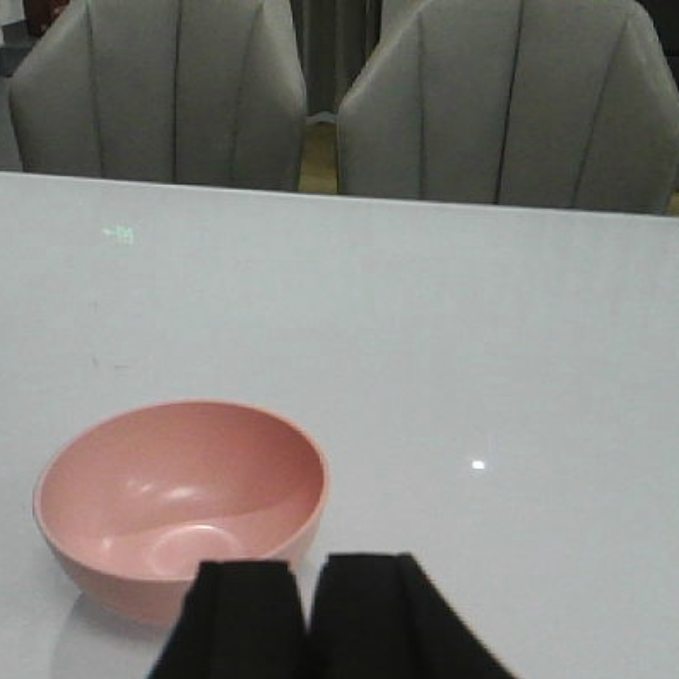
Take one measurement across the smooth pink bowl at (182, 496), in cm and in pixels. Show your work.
Physical span: about 13.3 cm
Edges: (57, 556), (316, 444)
Span in the image = sqrt((316 - 57)^2 + (556 - 444)^2) = 282 px
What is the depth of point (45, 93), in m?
1.314
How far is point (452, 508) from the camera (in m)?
0.458
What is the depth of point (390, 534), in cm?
44.1
